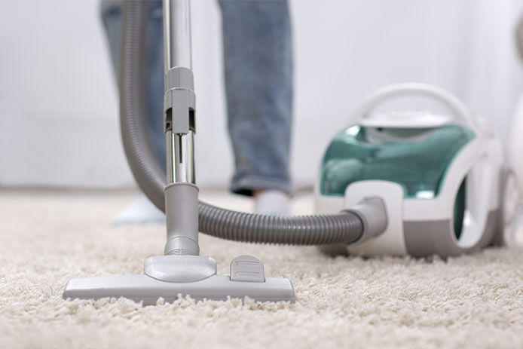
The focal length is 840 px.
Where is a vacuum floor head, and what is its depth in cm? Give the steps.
Position in the image: (185, 283)
Opposite edges: (65, 287), (289, 280)
Apparent span = √((289 - 65)² + (287 - 280)²) = 224 px
Real span ≈ 26.5 cm
Distance = focal length × real span / apparent span = 840 × 26.5 / 224 = 99.4 cm
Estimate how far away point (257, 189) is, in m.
1.669
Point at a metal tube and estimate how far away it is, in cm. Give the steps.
Position in the image: (180, 157)
Opposite edges: (179, 133), (181, 182)
Apparent span = √((181 - 179)² + (182 - 133)²) = 49 px
Real span ≈ 6.1 cm
Distance = focal length × real span / apparent span = 840 × 6.1 / 49 = 104.6 cm
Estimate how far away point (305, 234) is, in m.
1.182
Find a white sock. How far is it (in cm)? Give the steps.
Position in the image: (272, 203)
Opposite edges: (255, 201), (289, 204)
Apparent span = √((289 - 255)² + (204 - 201)²) = 34 px
Real span ≈ 6.7 cm
Distance = focal length × real span / apparent span = 840 × 6.7 / 34 = 165.5 cm
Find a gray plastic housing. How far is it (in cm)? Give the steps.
Position in the image: (181, 219)
Opposite edges: (181, 182), (182, 254)
Apparent span = √((182 - 181)² + (254 - 182)²) = 72 px
Real span ≈ 8.9 cm
Distance = focal length × real span / apparent span = 840 × 8.9 / 72 = 103.8 cm
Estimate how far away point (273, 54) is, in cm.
164.9
